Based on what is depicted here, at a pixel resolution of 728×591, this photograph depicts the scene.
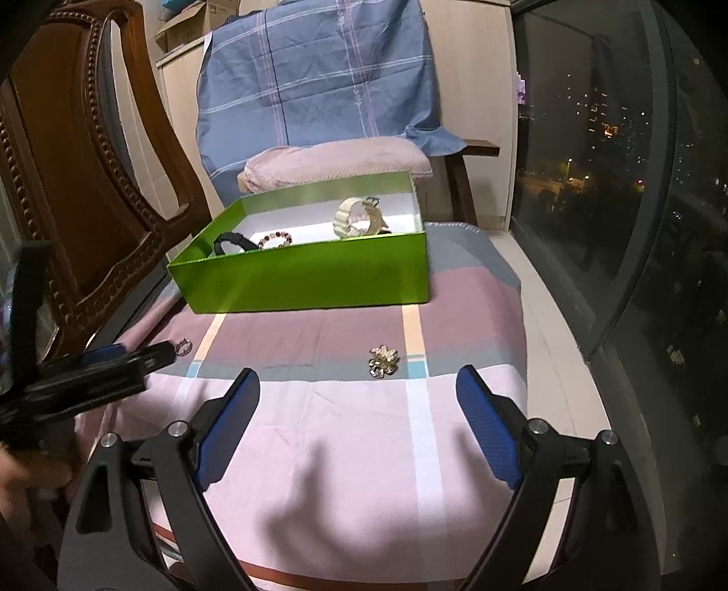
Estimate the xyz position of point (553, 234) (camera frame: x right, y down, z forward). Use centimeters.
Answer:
(70.3, -22.1, 82.5)

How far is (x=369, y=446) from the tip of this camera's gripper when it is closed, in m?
0.068

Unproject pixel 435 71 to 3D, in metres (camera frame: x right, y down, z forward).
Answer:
(0.285, -0.841, 0.770)

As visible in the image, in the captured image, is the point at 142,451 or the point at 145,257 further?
the point at 145,257

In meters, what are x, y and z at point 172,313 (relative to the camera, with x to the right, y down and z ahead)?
(-0.239, 0.024, 0.301)

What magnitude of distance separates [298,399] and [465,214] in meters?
0.893

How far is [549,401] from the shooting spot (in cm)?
54.6

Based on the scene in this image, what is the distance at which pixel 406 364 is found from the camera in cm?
20.8

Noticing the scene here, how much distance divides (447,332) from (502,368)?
0.188 feet

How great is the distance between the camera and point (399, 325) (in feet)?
0.791

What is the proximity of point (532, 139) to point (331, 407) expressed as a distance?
1195mm

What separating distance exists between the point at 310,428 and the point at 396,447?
0.061m

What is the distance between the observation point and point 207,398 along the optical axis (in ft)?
0.669

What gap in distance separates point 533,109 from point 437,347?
1124 millimetres

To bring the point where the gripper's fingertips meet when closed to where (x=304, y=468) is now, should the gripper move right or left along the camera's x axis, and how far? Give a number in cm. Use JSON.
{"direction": "left", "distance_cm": 3.6}

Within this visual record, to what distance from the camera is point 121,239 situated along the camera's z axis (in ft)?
0.800

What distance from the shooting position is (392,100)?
2.750ft

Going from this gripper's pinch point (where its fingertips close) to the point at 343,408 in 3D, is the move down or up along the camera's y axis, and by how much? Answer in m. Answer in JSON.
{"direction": "down", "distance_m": 0.043}

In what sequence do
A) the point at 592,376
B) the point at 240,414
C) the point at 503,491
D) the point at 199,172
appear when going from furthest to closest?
the point at 199,172 > the point at 592,376 > the point at 503,491 > the point at 240,414

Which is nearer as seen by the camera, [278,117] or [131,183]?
[131,183]

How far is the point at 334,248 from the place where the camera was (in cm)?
22.7

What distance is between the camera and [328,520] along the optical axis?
0.124 m

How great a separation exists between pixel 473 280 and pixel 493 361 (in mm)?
98

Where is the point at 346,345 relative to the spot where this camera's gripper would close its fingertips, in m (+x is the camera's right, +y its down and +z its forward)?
(-0.012, 0.005, 0.103)

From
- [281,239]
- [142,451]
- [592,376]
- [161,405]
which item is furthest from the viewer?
[592,376]

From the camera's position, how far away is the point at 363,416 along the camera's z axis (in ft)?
0.588
